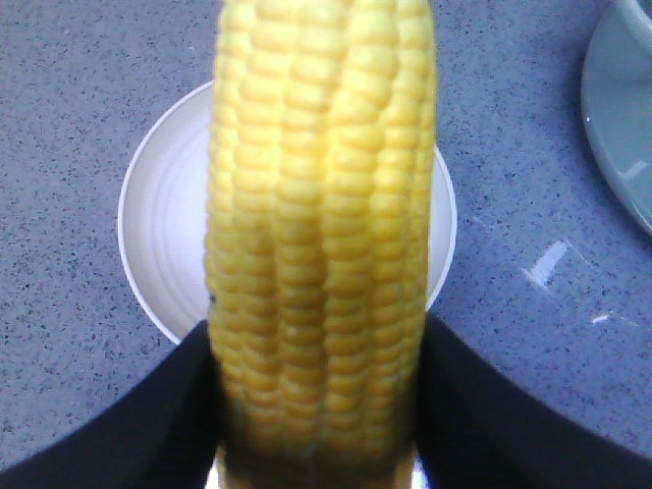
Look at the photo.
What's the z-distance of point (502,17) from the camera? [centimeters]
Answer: About 37.0 cm from the camera.
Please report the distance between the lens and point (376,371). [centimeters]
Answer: Roughly 9.3 cm from the viewpoint.
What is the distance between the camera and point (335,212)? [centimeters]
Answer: Estimated at 8.4 cm.
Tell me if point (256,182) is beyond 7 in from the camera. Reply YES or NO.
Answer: NO.
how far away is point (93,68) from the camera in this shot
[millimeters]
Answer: Maybe 345 mm.
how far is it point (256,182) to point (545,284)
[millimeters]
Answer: Estimated: 267 mm.
